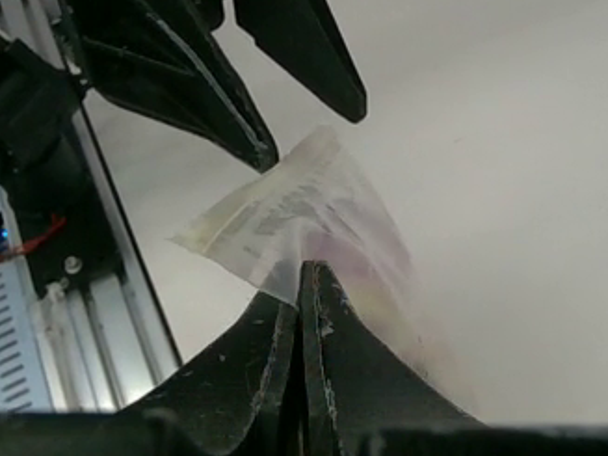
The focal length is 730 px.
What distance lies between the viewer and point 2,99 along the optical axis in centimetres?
49.6

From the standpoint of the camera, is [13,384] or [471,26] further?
[471,26]

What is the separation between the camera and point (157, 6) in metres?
0.21

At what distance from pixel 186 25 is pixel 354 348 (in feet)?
0.47

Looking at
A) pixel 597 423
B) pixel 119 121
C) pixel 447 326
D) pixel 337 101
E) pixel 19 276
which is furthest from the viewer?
pixel 119 121

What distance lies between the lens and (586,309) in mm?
506

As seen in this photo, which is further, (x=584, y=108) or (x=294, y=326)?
(x=584, y=108)

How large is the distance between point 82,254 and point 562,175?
0.38 m

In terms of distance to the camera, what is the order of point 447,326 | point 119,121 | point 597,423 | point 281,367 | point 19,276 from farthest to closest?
point 119,121 > point 19,276 > point 447,326 > point 597,423 > point 281,367

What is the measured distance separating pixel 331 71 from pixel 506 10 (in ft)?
1.67

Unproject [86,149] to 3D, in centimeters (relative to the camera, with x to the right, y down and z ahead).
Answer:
(-19.4, -7.0, 65.0)

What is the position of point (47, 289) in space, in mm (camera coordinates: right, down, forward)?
(-197, 46, 566)

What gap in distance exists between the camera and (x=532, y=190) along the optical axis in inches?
22.27

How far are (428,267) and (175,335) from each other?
19.2 cm

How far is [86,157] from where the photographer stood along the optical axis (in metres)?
0.64

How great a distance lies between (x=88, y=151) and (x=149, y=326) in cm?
19.1

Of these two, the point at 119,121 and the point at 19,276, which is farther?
the point at 119,121

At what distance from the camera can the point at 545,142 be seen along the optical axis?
0.59 meters

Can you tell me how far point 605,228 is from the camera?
0.54 meters

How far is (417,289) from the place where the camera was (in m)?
0.53

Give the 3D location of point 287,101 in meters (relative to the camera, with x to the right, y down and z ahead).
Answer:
(-0.015, -0.115, 0.654)

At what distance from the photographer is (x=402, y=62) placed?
662 millimetres

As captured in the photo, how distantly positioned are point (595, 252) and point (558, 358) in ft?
0.30
